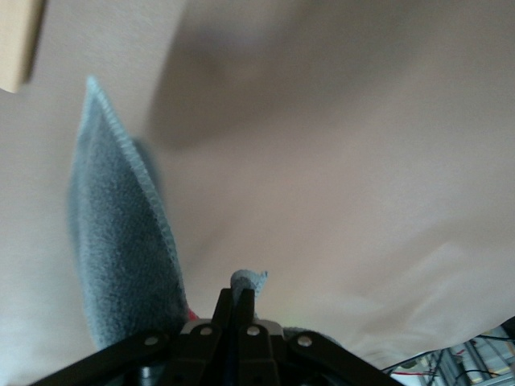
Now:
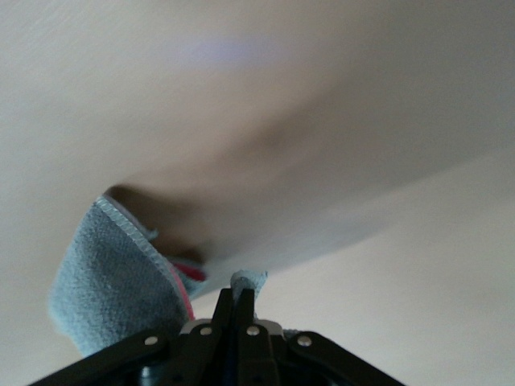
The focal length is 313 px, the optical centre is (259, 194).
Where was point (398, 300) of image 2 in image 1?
[477, 61]
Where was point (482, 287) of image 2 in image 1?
out of view
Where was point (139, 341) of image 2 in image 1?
on the gripper
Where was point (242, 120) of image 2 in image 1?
out of view
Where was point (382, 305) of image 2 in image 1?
[463, 73]
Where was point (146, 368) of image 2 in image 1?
on the gripper
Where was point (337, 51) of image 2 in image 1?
out of view
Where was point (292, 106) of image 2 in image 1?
out of view
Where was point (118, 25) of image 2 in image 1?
out of view
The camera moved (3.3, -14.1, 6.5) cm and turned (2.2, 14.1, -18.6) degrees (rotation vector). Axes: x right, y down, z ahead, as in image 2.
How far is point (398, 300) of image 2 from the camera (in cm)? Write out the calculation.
In image 1: (477, 61)
Lens distortion: small
With the camera's turn undone = (477, 61) rotated by (-2.2, -14.1, 18.6) degrees = (400, 145)
Shift in y = 145 - 300 = -155 px
Pixels from centre = 145 - 194 = -49 px
Depth = (focal length * move down - pixels from centre * move ahead) / shift = (313 * (-14.1) - (-49) * 6.5) / (-155) = (-4413.3 - (-318.5)) / (-155) = -4094.8 / (-155) = 26.4 cm
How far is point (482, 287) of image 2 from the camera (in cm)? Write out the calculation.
In image 1: out of view, so can't triangulate
Depth ≈ 25.5 cm
